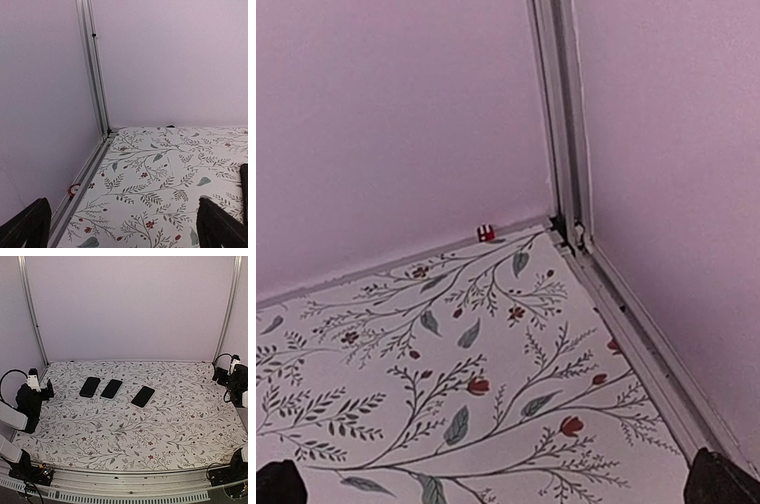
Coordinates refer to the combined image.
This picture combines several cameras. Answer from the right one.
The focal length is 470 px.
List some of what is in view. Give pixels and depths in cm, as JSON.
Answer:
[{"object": "corner post", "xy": [557, 90], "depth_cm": 39.9}]

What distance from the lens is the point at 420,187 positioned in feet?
1.45

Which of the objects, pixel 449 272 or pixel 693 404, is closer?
pixel 693 404

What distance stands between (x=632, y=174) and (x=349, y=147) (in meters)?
0.24

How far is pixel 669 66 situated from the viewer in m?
0.25

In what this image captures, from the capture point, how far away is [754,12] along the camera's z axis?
0.548 feet

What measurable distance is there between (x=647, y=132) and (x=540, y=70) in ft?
0.47

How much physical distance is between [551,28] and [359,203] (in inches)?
9.40

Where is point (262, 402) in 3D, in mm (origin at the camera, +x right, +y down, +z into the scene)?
(-199, 123, 331)

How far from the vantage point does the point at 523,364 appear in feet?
1.09

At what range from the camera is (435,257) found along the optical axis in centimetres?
44.6

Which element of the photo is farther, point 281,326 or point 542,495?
point 281,326

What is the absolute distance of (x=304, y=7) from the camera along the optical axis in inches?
12.46

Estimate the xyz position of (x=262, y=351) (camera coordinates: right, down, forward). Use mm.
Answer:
(-222, 90, 377)

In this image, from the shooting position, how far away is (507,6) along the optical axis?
368 millimetres

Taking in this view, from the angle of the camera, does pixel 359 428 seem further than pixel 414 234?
No

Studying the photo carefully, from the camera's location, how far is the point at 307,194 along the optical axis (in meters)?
0.41

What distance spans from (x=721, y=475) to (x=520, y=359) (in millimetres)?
258
